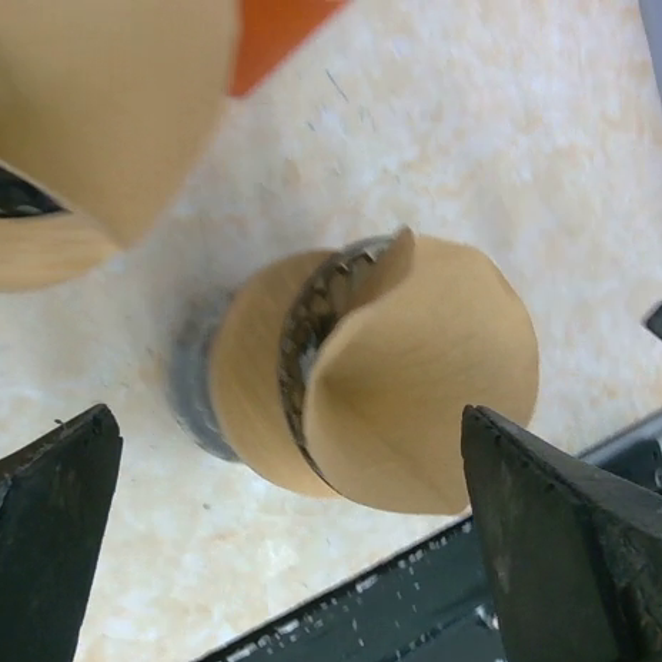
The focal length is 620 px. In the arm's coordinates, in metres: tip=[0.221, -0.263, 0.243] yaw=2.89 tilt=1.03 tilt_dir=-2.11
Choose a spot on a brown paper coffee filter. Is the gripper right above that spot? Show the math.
Brown paper coffee filter: at (72, 86)
Where the gripper would land: (119, 411)
Offset right in the image: about -0.051 m
Offset up in the image: about 0.085 m
Image right, in the arm's axes = (cos(yaw), sin(yaw)) = (cos(2.89), sin(2.89)) = (-0.969, 0.249)
Image up, in the arm's axes = (-sin(yaw), cos(yaw)) = (-0.249, -0.969)
Move = offset right * image right + offset up * image up = -0.051 * (-0.969, 0.249) + 0.085 * (-0.249, -0.969) = (0.028, -0.095) m
New position = tip + move = (0.221, -0.263) + (0.028, -0.095) = (0.249, -0.358) m
Length of the move = sqrt(0.028^2 + (-0.095)^2) = 0.099 m
Lined up (within 0.02 m)? 0.099 >= 0.02, so no
